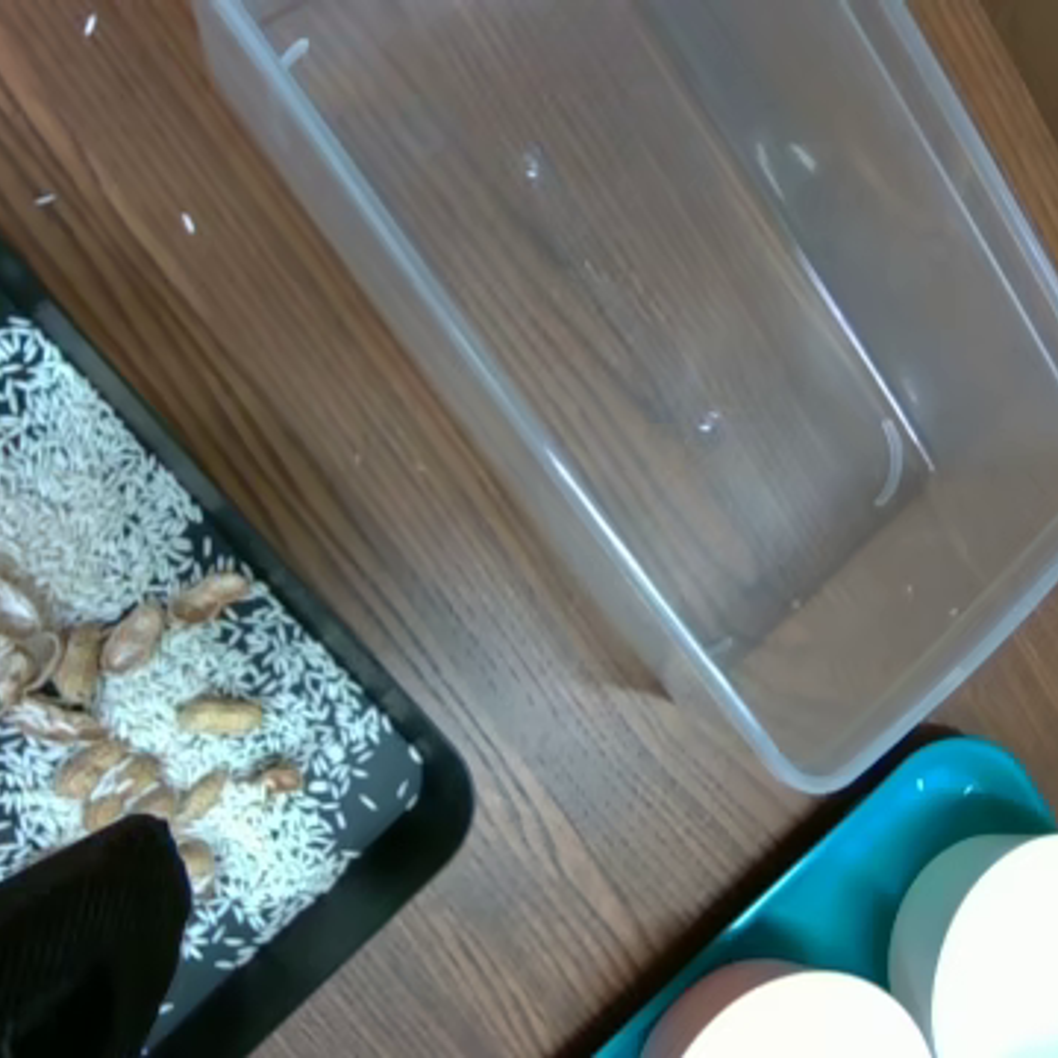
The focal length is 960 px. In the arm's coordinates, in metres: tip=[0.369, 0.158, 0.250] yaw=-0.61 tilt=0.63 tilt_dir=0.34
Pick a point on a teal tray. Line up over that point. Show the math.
Teal tray: at (953, 794)
Where the gripper would land: (348, 657)
Error right in the picture ≈ 0.258 m
Error up in the picture ≈ -0.067 m
Picture right, in the arm's axes = (cos(yaw), sin(yaw)) = (cos(-0.61), sin(-0.61)) = (0.820, -0.573)
Picture up, in the arm's axes = (-sin(yaw), cos(yaw)) = (0.573, 0.820)
Move = error right × picture right + error up × picture up = 0.258 × (0.820, -0.573) + (-0.067) × (0.573, 0.820) = (0.173, -0.203) m
Goal = tip + move = (0.369, 0.158) + (0.173, -0.203) = (0.542, -0.045) m
Distance to move = √(0.173² + (-0.203)²) = 0.267 m
Already lined up (within 0.02 m)? 0.267 ≥ 0.02, so no
